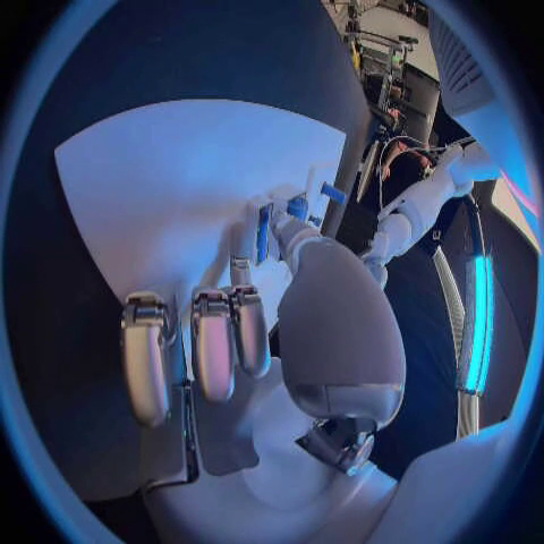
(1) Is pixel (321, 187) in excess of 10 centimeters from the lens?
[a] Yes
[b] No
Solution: [a]
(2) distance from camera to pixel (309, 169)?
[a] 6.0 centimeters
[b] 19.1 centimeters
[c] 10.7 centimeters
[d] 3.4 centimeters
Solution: [b]
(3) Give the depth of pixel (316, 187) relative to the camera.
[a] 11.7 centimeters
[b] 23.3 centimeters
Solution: [b]
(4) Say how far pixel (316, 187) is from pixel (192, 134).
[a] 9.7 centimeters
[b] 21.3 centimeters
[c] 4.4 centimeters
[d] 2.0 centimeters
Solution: [b]
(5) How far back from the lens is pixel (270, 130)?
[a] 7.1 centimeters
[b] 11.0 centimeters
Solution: [b]
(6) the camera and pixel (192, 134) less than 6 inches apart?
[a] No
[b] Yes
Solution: [b]
